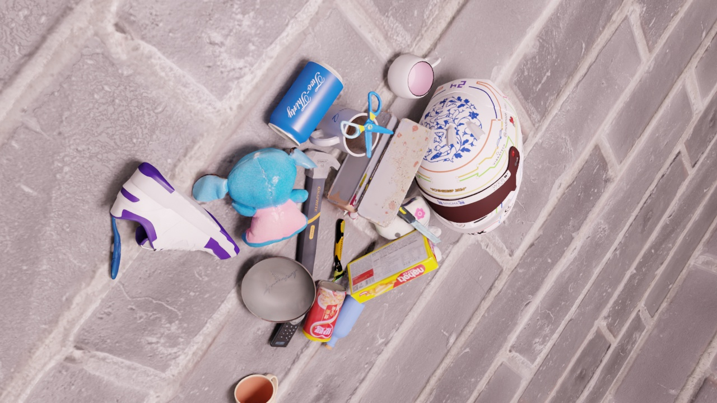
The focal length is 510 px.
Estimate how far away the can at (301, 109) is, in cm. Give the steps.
Edge pixels: (331, 67), (282, 136)
True size: about 15.4 cm
Size in pixels = sqrt((331 - 282)^2 + (136 - 67)^2) = 85 px
Distance = focal length * true size / size in pixels = 510 * 15.4 / 85 = 92.4 cm
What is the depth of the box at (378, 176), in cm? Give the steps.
Edge pixels: (408, 118), (360, 216)
True size: about 21.5 cm
Size in pixels = sqrt((408 - 360)^2 + (216 - 118)^2) = 109 px
Distance = focal length * true size / size in pixels = 510 * 21.5 / 109 = 100.6 cm
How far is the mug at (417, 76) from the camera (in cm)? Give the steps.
Edge pixels: (386, 76), (434, 76)
True size: about 9.9 cm
Size in pixels = 434 - 386 = 48 px
Distance = focal length * true size / size in pixels = 510 * 9.9 / 48 = 105.2 cm
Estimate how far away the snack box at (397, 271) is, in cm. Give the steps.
Edge pixels: (348, 286), (432, 246)
True size: about 20.4 cm
Size in pixels = sqrt((432 - 348)^2 + (286 - 246)^2) = 93 px
Distance = focal length * true size / size in pixels = 510 * 20.4 / 93 = 111.9 cm
